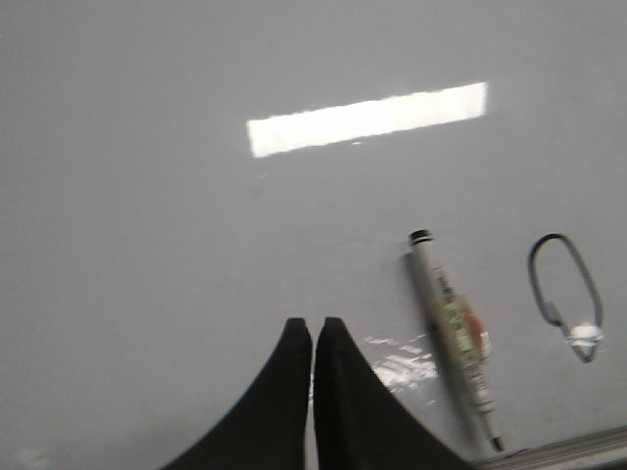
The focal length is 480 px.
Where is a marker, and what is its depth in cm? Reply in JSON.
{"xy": [462, 332], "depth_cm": 31.7}
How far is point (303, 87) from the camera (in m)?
0.383
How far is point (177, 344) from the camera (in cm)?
31.7
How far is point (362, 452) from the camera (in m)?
0.064
